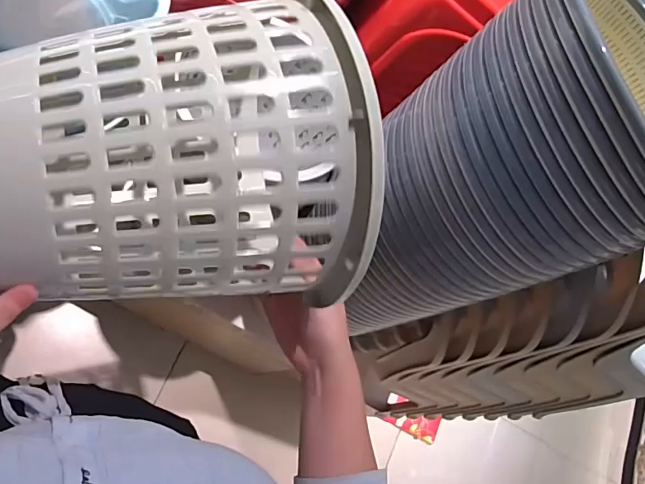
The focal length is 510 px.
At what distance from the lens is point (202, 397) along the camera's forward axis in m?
1.335

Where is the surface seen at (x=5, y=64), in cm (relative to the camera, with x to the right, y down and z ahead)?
(-18.5, -11.2, 25.3)

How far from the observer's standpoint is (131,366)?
4.221 ft

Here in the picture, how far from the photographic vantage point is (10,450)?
0.243 m

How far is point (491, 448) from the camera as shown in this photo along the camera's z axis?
1.819 metres

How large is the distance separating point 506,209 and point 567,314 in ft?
0.911

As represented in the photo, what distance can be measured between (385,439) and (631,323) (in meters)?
1.209

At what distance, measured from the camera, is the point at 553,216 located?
422 millimetres

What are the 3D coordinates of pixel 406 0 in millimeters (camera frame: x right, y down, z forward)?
(145, -344, 692)

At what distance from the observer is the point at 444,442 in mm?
1727

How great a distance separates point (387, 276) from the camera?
0.657m

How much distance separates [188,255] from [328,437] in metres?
0.228

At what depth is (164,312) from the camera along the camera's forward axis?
1.358 m

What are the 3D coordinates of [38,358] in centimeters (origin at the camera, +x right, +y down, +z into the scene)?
(-71.6, 31.1, 114.6)

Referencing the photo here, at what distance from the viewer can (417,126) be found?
0.525 meters
